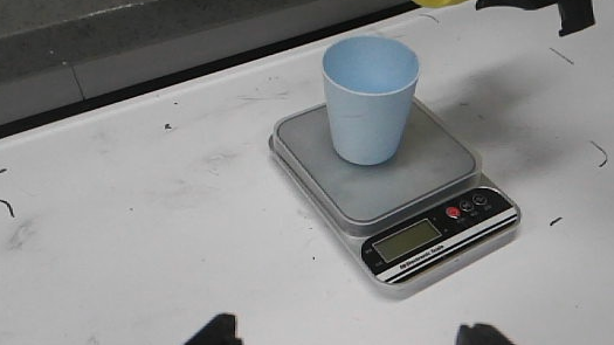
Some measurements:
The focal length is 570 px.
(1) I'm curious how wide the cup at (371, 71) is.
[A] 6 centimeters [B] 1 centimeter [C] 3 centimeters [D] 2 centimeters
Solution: A
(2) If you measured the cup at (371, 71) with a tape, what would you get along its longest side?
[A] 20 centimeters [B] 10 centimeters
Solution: B
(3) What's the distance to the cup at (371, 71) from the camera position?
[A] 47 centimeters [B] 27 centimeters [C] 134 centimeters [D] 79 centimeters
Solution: A
